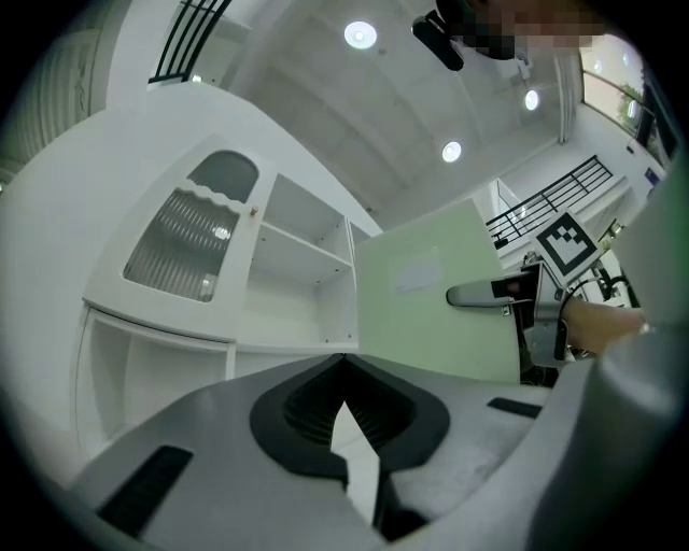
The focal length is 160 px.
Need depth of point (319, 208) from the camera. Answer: 760 mm
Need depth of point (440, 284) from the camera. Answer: 215 mm
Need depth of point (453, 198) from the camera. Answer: 4101 mm
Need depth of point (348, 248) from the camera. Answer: 729 mm
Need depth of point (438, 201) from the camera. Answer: 4207 mm
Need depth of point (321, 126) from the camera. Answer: 2945 mm
